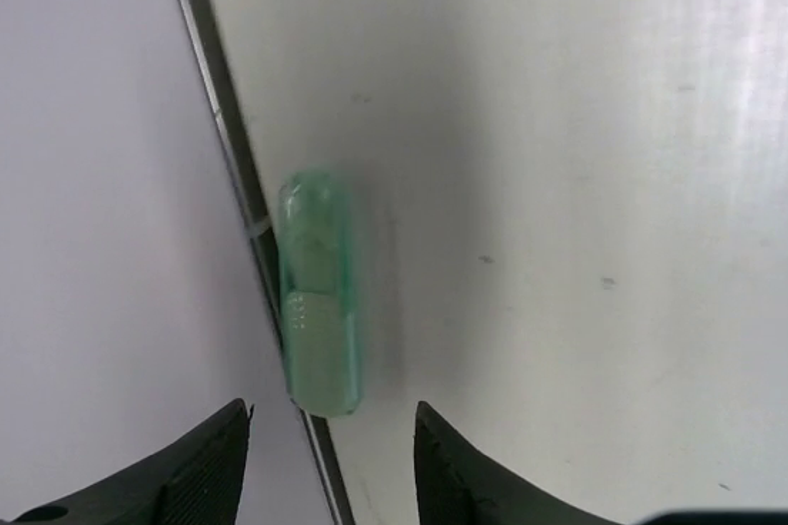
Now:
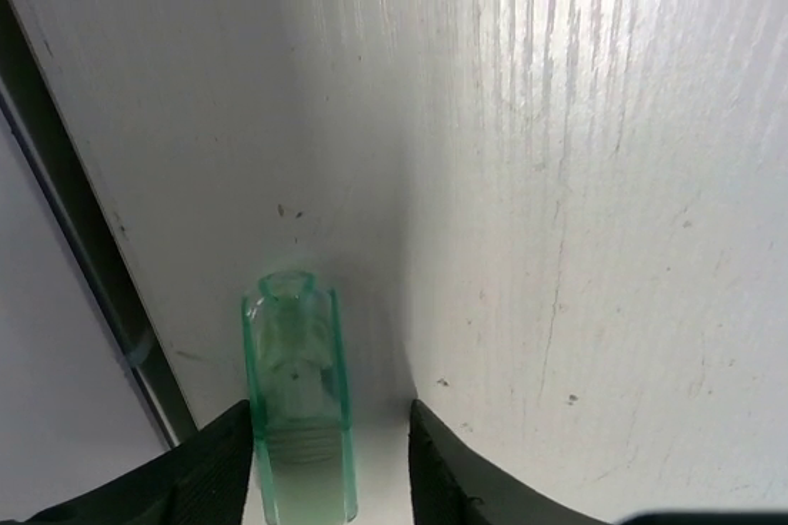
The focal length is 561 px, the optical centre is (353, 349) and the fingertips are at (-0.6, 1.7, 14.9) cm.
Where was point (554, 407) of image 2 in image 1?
[592, 291]
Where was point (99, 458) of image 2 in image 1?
[228, 321]
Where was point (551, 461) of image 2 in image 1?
[599, 357]
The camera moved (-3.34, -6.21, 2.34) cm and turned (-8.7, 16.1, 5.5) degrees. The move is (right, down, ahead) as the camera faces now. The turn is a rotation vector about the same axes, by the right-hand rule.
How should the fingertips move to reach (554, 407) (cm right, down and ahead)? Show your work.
Same point in image 1: (592, 291)
Lens distortion: small
With the camera's turn undone = (592, 291) rotated by (8.7, -16.1, -5.5) degrees = (416, 195)
Parallax in y = 195 − 407 = -212 px
Pixels from centre = 195 − 349 = -154 px
Depth = (focal length × move down − pixels from centre × move ahead) ÷ parallax = (561 × (-6.21) − (-154) × 2.34) ÷ (-212) = (-3483.81 − (-360.36)) ÷ (-212) = -3123.45 ÷ (-212) = 14.7 cm
Right of the camera = (x − centre x) × depth ÷ focal length = (554 − 353) × 14.7 ÷ 561 = 5.3 cm
Down from the camera = (y − centre y) × depth ÷ focal length = (407 − 349) × 14.7 ÷ 561 = 1.5 cm
From the fingertips = (right, down, depth) − fingertips = (5.3, 1.5, 14.7) − (-0.6, 1.7, 14.9) = (5.9, -0.2, -0.2) cm
Would closing now pinch that exact spot? no
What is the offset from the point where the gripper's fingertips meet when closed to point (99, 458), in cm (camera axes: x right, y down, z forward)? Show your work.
Same point in image 1: (228, 321)
Lens distortion: small
With the camera's turn undone = (228, 321) rotated by (8.7, -16.1, -5.5) degrees = (35, 248)
Parallax in y = 248 − 458 = -210 px
Pixels from centre = 248 − 349 = -101 px
Depth = (focal length × move down − pixels from centre × move ahead) ÷ parallax = (561 × (-6.21) − (-101) × 2.34) ÷ (-210) = (-3483.81 − (-236.34)) ÷ (-210) = -3247.47 ÷ (-210) = 15.5 cm
Right of the camera = (x − centre x) × depth ÷ focal length = (99 − 353) × 15.5 ÷ 561 = -7.0 cm
Down from the camera = (y − centre y) × depth ÷ focal length = (458 − 349) × 15.5 ÷ 561 = 3.0 cm
From the fingertips = (right, down, depth) − fingertips = (-7.0, 3.0, 15.5) − (-0.6, 1.7, 14.9) = (-6.4, 1.3, 0.6) cm
Would closing now pinch that exact spot? no
